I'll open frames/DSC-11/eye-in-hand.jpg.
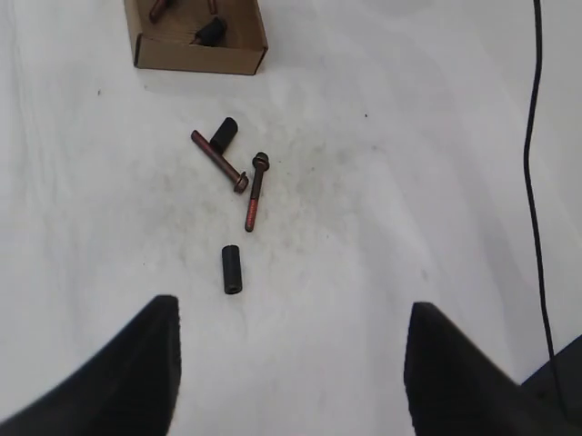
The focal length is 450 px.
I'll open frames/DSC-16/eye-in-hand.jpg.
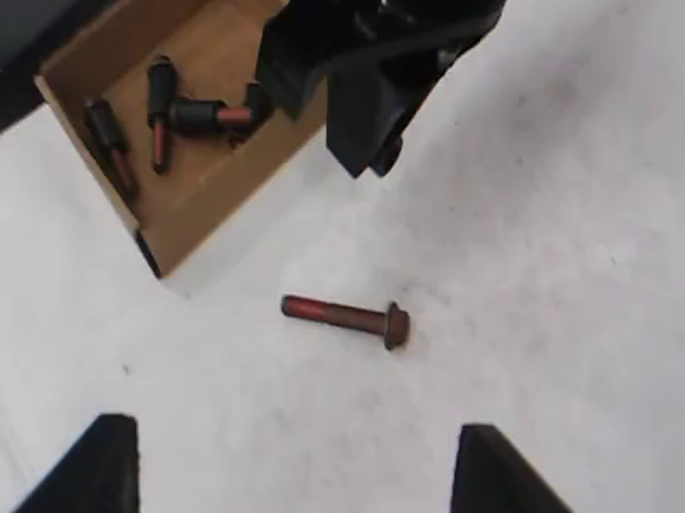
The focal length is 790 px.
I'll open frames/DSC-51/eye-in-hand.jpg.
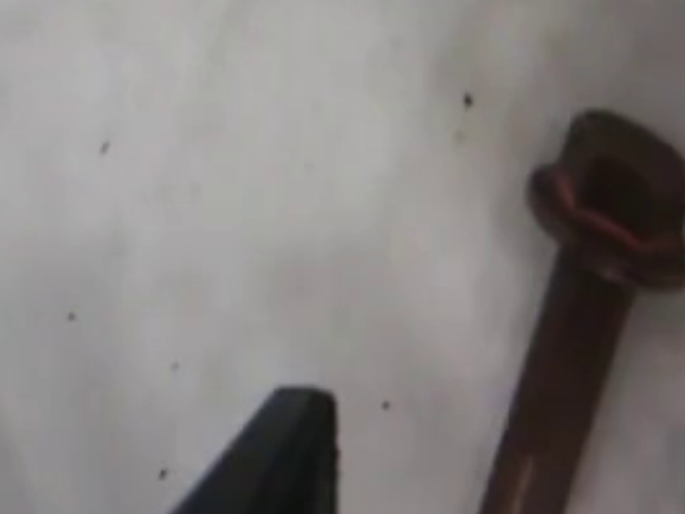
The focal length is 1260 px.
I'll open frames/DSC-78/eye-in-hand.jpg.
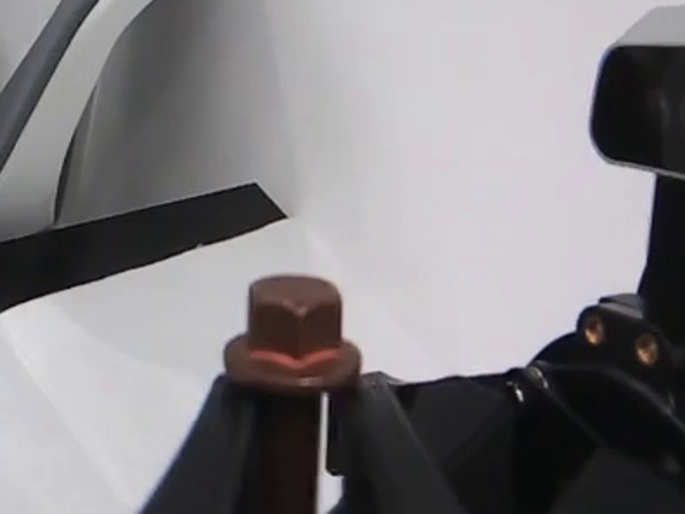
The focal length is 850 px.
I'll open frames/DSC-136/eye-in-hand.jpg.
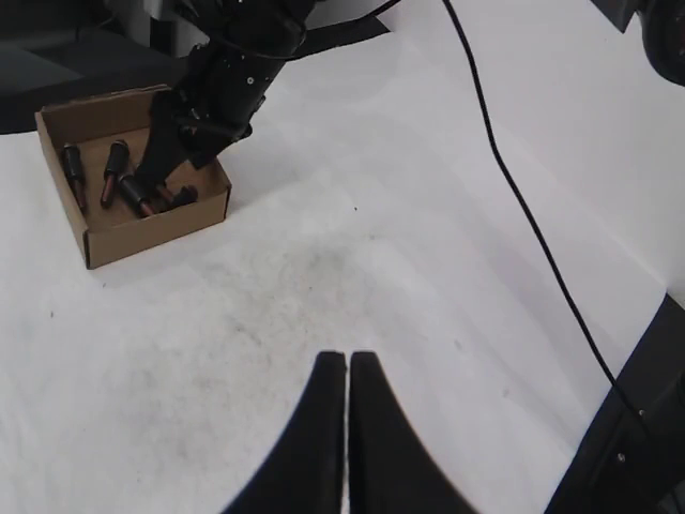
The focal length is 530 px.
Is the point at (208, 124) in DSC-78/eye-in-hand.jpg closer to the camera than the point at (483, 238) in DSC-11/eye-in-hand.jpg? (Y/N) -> N
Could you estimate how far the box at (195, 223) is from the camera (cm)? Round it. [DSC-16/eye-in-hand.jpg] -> 41
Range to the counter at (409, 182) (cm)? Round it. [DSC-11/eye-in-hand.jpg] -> 52
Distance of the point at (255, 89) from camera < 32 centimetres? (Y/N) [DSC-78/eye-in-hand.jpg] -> N
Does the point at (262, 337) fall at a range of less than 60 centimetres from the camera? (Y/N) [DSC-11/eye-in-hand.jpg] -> Y
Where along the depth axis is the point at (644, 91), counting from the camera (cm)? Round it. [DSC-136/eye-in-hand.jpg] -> 59
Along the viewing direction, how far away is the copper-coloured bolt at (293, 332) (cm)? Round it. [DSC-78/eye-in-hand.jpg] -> 11
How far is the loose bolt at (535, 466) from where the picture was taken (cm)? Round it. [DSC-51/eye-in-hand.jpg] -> 15
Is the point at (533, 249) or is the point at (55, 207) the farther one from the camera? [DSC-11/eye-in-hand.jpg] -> point at (533, 249)
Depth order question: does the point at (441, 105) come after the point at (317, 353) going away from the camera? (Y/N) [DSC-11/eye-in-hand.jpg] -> Y
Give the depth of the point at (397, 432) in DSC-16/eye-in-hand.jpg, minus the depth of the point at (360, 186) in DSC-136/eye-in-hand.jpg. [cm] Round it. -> -27
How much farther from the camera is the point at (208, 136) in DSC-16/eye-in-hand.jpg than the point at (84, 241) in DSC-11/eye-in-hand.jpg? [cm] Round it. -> 11
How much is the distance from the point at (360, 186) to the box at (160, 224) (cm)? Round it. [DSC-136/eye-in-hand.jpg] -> 25
